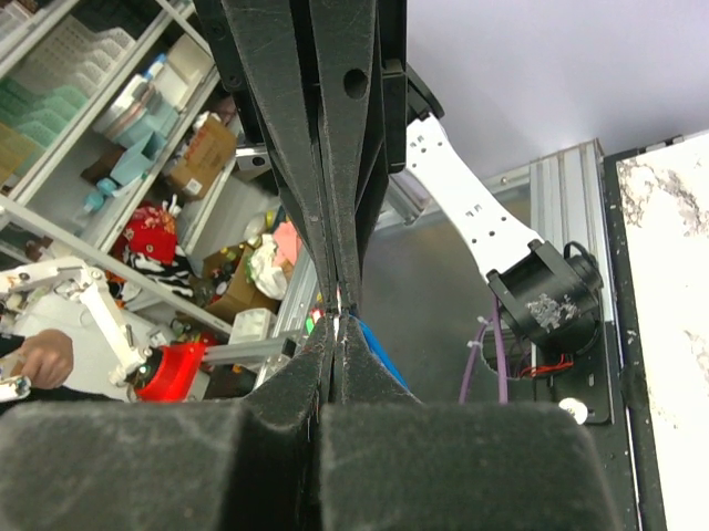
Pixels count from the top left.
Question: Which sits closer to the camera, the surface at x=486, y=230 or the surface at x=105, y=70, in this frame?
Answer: surface at x=486, y=230

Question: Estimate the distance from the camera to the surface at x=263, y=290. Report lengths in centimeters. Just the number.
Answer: 206.5

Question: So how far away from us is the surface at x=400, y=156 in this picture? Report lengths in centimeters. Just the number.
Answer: 20.2

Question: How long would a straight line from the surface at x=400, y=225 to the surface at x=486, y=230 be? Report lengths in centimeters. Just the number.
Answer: 37.6

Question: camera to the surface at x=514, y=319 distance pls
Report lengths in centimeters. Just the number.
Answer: 38.9

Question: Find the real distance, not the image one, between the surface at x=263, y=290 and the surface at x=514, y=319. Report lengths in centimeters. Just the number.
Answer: 177.8

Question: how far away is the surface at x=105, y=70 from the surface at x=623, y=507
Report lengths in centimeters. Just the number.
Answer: 244.5

